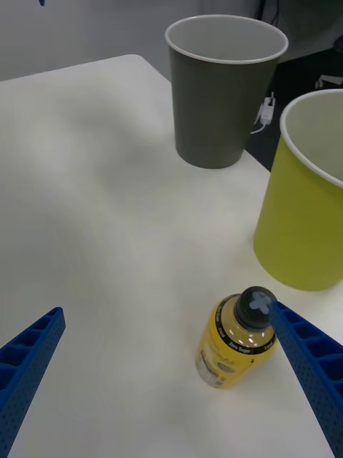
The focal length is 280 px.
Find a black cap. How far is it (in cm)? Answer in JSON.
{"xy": [254, 308], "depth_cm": 20.8}
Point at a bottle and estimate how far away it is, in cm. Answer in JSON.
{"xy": [236, 336], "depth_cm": 23.0}
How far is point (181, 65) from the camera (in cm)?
45.3
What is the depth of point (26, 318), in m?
0.41
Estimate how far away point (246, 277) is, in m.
0.46
